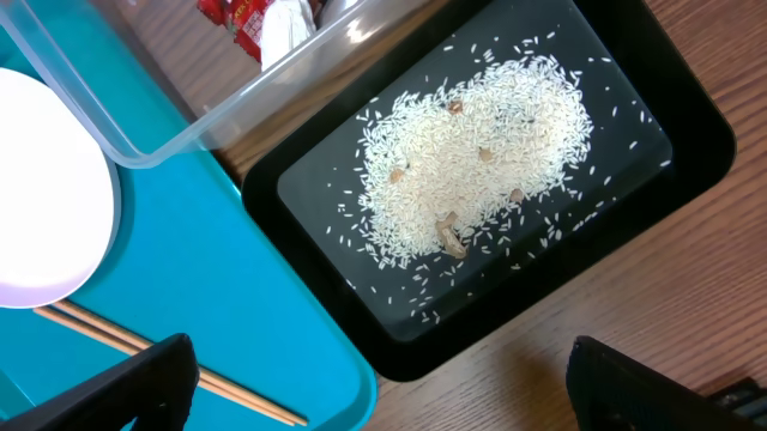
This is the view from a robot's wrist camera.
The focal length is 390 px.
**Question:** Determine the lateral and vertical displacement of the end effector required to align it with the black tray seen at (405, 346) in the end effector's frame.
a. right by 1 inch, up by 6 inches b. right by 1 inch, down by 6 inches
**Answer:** b

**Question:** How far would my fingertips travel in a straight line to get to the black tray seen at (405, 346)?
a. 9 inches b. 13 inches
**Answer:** a

